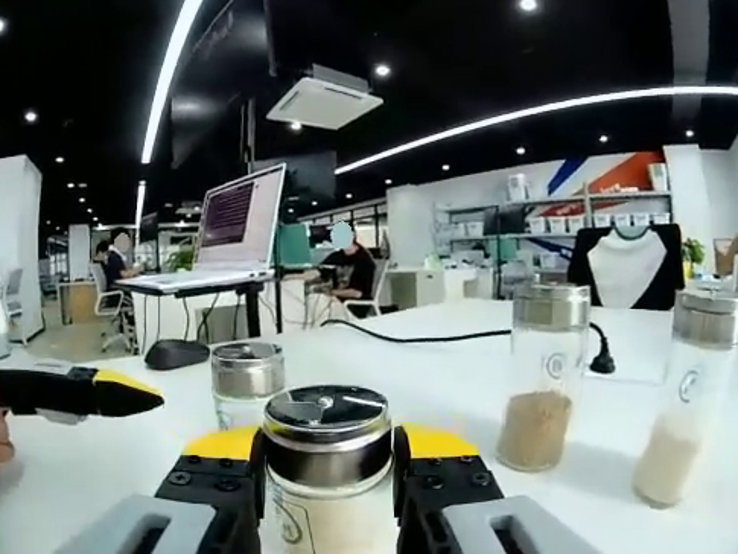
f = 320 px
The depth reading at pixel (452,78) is 303.3 centimeters.
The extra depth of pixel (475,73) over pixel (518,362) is 271.3 centimeters.
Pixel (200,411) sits 25.8 centimeters from the camera.
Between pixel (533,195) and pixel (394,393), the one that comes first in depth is pixel (394,393).
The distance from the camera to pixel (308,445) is 8.5 centimeters.
